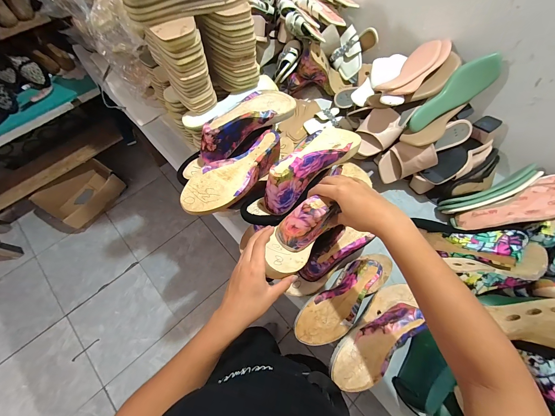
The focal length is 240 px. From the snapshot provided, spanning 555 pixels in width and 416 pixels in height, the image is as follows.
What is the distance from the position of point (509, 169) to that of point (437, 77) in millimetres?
356

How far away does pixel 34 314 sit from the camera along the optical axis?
123.7cm

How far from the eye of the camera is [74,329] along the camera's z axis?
3.948 ft

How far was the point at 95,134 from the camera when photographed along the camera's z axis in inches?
56.31

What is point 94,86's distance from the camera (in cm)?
106.6

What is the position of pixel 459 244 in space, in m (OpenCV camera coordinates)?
(0.405, 0.082, 0.529)

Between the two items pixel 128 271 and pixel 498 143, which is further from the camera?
pixel 128 271

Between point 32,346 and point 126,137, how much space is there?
1142 millimetres

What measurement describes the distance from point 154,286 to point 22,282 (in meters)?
0.715

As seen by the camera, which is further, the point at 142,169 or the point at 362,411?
the point at 142,169

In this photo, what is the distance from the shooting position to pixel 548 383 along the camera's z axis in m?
0.396

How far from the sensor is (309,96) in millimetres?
834

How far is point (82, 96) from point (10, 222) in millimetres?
1035

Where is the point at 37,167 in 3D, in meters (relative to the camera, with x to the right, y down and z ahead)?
(-1.339, -0.225, 1.322)

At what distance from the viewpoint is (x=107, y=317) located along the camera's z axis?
4.029ft

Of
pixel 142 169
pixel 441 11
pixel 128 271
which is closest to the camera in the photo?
pixel 441 11

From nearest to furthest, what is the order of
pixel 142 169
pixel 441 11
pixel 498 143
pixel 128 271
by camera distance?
pixel 441 11
pixel 498 143
pixel 128 271
pixel 142 169

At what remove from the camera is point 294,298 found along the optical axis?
573 mm

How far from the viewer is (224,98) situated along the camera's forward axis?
22.65 inches

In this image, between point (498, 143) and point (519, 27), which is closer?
point (519, 27)

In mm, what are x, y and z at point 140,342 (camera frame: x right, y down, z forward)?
(-680, 671, 1181)

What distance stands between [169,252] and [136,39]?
40.64 inches

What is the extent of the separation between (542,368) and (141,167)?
1798 millimetres
